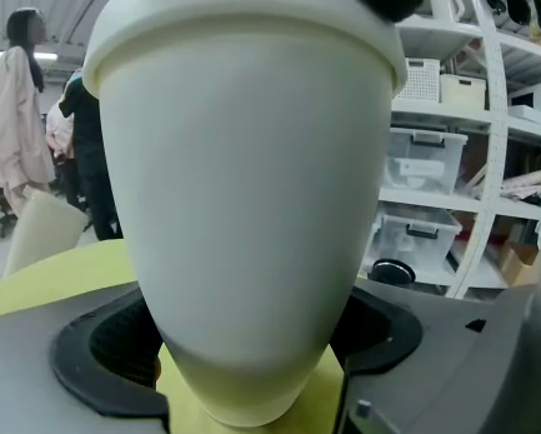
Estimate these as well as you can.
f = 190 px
quick q: the point at 310,273 farther from cam than the tapered bottle at 248,193? yes
Camera distance of the point at 259,297? approximately 3.0 in
Is the point at 244,239 less than 2 in out from the lens? no
Tell me the distance from the viewpoint to the point at 226,240. approximately 2.4 in
What's the 3D distance the point at 310,273 to the tapered bottle at 248,193? approximately 1.7 in
Estimate the camera's range to the point at 269,36. approximately 1.4 in
Give me the range from the camera to the point at 276,318. approximately 3.3 in
Find the depth of the point at 268,304. approximately 3.1 in
